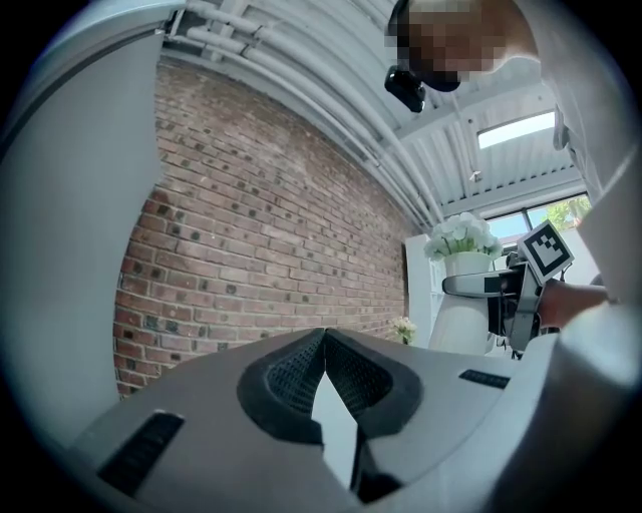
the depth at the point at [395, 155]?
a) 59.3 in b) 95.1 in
a
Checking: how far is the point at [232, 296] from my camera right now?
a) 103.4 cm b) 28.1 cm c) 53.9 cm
c
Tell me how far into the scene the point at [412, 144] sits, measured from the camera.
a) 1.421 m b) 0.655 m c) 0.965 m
a
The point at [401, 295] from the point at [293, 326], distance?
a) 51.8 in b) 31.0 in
a
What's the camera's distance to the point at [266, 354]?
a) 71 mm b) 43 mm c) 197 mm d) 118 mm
a
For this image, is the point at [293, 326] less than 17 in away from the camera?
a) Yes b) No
b
